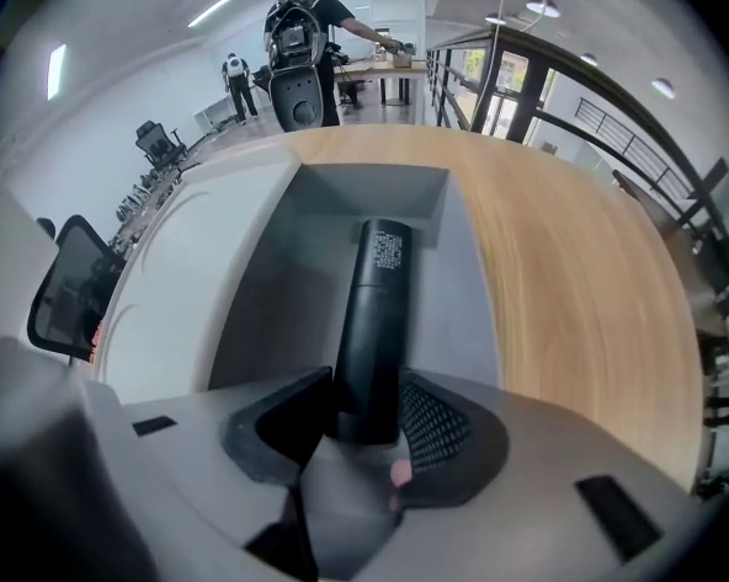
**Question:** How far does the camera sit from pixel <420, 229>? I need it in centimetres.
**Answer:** 15.0

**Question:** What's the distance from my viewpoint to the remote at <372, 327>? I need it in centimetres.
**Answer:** 11.2

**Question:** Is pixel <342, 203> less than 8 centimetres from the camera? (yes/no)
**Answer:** No

